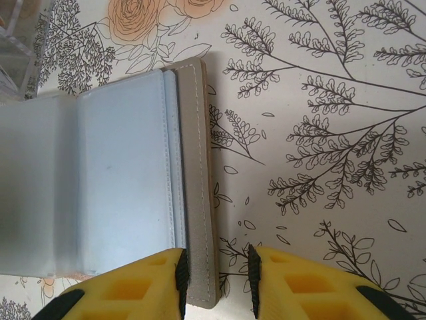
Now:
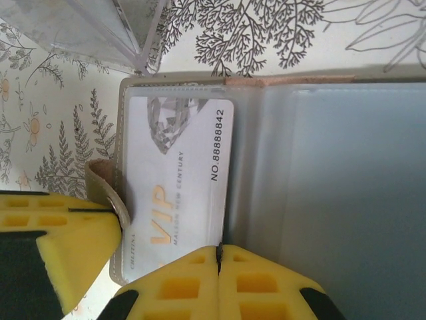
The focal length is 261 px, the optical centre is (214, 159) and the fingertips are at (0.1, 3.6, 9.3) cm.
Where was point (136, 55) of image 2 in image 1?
[16, 92]
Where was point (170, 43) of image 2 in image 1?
[44, 80]
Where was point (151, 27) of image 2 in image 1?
[26, 73]
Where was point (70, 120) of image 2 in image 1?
out of view
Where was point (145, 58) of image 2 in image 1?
[23, 93]
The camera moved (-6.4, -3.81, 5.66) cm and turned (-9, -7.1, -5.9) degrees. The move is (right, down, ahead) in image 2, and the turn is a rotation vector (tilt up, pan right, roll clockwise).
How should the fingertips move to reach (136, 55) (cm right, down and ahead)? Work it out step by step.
Match in image 1: (16, 92)
Lens distortion: small
Without the rotation = (16, 92) rotated by (9, 7.1, 5.9) degrees = (63, 35)
Shift in x = 63 − 136 = -73 px
Pixels from centre = 63 − 214 = -151 px
Depth = (focal length × move right − pixels from centre × move ahead) ÷ shift = (261 × (-6.4) − (-151) × 5.66) ÷ (-73) = (-1670.4 − (-854.66)) ÷ (-73) = -815.74 ÷ (-73) = 11.2 cm
Right of the camera = (x − centre x) × depth ÷ focal length = (136 − 214) × 11.2 ÷ 261 = -3.3 cm
Down from the camera = (y − centre y) × depth ÷ focal length = (55 − 159) × 11.2 ÷ 261 = -4.5 cm
Offset = (right, down, depth) − fingertips = (-3.3, -4.5, 11.2) − (0.1, 3.6, 9.3) = (-3.4, -8.1, 1.9) cm
Between the fingers? no
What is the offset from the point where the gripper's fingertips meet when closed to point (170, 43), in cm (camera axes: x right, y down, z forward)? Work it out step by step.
Match in image 1: (44, 80)
Lens distortion: small
Without the rotation = (44, 80) rotated by (9, 7.1, 5.9) degrees = (88, 24)
Shift in x = 88 − 170 = -82 px
Pixels from centre = 88 − 214 = -126 px
Depth = (focal length × move right − pixels from centre × move ahead) ÷ shift = (261 × (-6.4) − (-126) × 5.66) ÷ (-82) = (-1670.4 − (-713.16)) ÷ (-82) = -957.24 ÷ (-82) = 11.7 cm
Right of the camera = (x − centre x) × depth ÷ focal length = (170 − 214) × 11.7 ÷ 261 = -2.0 cm
Down from the camera = (y − centre y) × depth ÷ focal length = (43 − 159) × 11.7 ÷ 261 = -5.2 cm
Offset = (right, down, depth) − fingertips = (-2.0, -5.2, 11.7) − (0.1, 3.6, 9.3) = (-2.1, -8.8, 2.4) cm
Between the fingers? no
